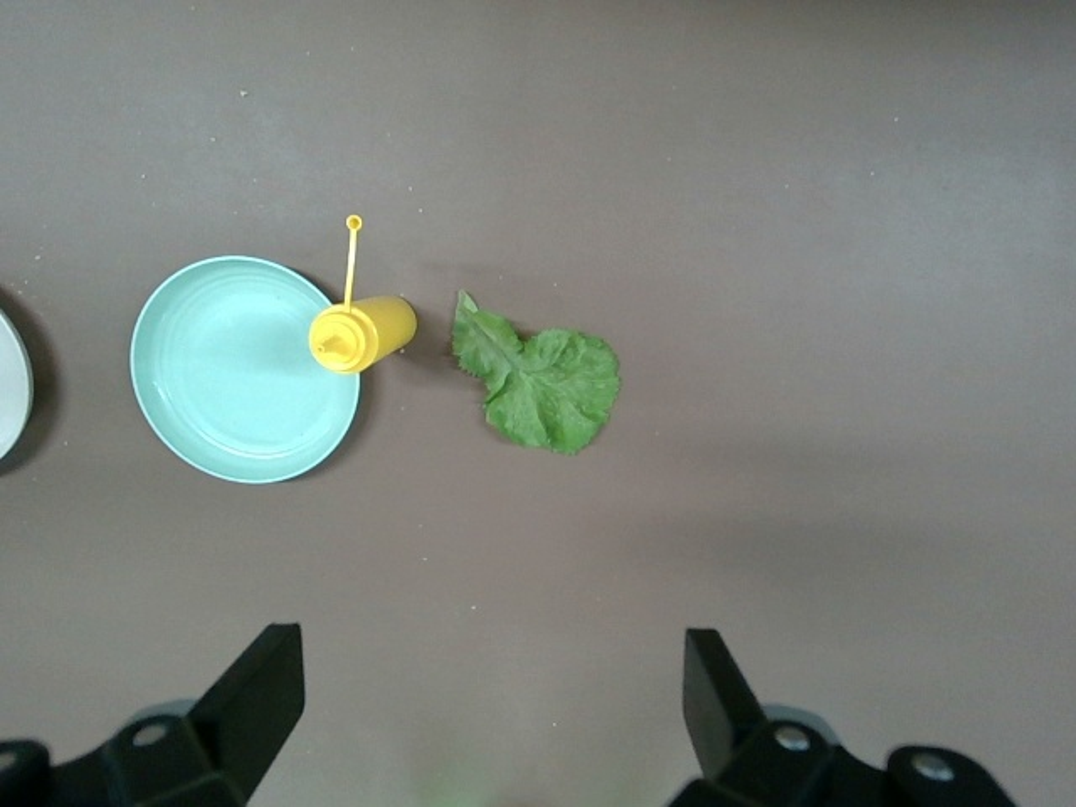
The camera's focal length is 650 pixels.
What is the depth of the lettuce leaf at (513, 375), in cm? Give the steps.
Real size ≈ 14.8 cm
Opposite edges: (454, 355), (611, 409)
Apparent size = sqrt((611 - 454)^2 + (409 - 355)^2) = 166 px
Distance = focal length * real size / apparent size = 650 * 14.8 / 166 = 58.0 cm
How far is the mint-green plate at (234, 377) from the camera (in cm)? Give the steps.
Real size ≈ 19.9 cm
Opposite edges: (197, 263), (285, 480)
Apparent size = sqrt((285 - 197)^2 + (480 - 263)^2) = 234 px
Distance = focal length * real size / apparent size = 650 * 19.9 / 234 = 55.3 cm
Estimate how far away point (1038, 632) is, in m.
0.632
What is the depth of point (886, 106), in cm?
53.6
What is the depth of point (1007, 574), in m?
0.619
